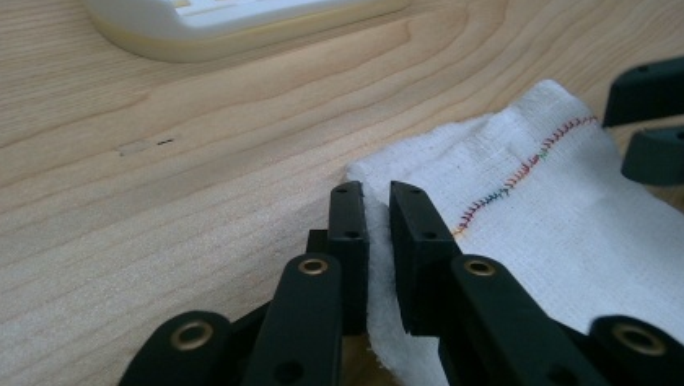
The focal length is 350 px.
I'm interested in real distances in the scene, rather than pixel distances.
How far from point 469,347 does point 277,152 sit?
0.09 m

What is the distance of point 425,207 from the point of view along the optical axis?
86mm

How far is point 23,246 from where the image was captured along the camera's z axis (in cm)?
9.1

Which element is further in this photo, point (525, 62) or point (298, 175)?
point (525, 62)

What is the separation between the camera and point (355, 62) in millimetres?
161

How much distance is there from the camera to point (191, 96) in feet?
0.42

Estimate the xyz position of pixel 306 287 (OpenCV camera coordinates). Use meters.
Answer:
(-0.006, 0.017, 0.064)

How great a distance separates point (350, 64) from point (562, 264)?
115 mm

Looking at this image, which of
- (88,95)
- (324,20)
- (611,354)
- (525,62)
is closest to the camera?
(611,354)

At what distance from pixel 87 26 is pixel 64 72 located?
0.03m

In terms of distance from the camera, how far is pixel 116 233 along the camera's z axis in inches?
3.85

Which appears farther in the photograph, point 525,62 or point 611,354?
point 525,62

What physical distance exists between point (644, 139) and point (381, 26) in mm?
123

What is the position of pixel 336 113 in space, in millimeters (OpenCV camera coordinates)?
(-2, -32, 142)

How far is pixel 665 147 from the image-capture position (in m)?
0.12

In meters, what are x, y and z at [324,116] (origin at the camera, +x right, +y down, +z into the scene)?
(-0.007, -0.030, 0.139)

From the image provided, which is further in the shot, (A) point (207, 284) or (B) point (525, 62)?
(B) point (525, 62)

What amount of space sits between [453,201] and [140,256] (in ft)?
0.31

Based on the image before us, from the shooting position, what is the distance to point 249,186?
0.12 meters

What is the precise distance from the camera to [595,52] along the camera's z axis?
222mm

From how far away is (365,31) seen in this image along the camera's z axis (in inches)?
6.93

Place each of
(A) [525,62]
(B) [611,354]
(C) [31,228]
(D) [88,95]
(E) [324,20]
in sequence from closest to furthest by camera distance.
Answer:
(B) [611,354] < (C) [31,228] < (D) [88,95] < (E) [324,20] < (A) [525,62]

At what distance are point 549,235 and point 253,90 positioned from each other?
0.386ft
